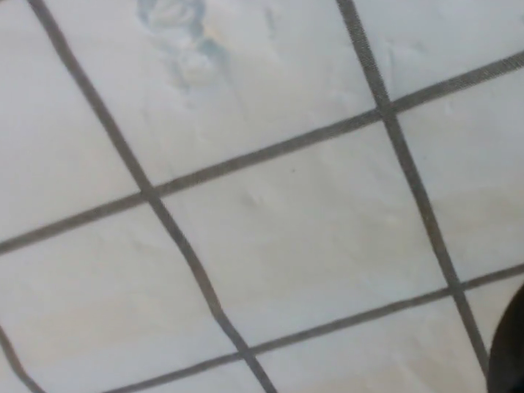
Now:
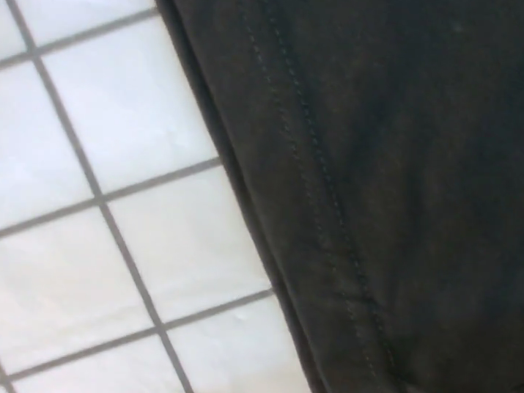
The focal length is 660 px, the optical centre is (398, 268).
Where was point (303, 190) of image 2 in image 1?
out of view
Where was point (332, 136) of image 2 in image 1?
out of view
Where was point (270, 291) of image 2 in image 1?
out of view
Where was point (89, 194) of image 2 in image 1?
out of view
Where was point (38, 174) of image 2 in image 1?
out of view
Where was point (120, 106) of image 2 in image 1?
out of view
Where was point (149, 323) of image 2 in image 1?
out of view
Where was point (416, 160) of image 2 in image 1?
out of view
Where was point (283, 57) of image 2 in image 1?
out of view
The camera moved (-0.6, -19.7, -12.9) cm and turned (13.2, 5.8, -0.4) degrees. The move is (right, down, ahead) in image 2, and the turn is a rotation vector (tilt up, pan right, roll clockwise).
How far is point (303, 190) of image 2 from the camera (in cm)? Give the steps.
In image 1: out of view, so can't triangulate
Depth by eye ≈ 17.6 cm
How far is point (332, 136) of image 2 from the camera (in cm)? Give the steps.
In image 1: out of view, so can't triangulate
Depth by eye ≈ 17.2 cm
